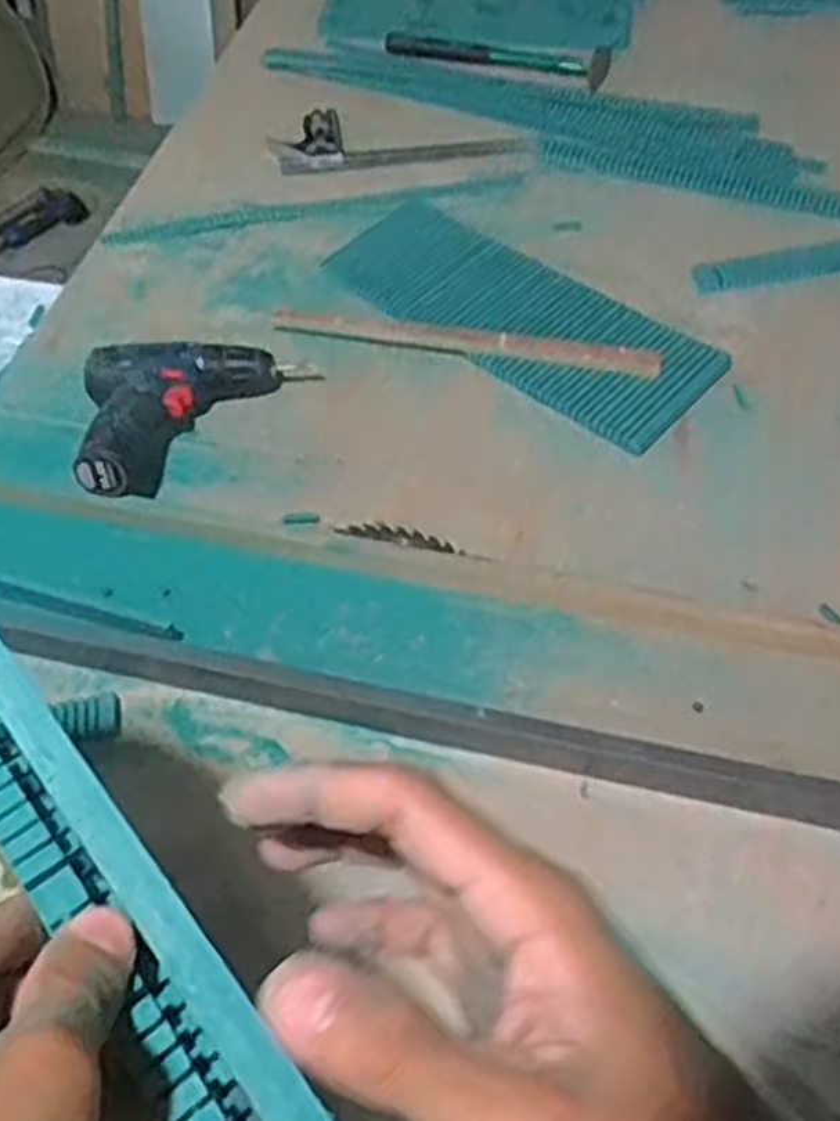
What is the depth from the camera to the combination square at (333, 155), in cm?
121.4
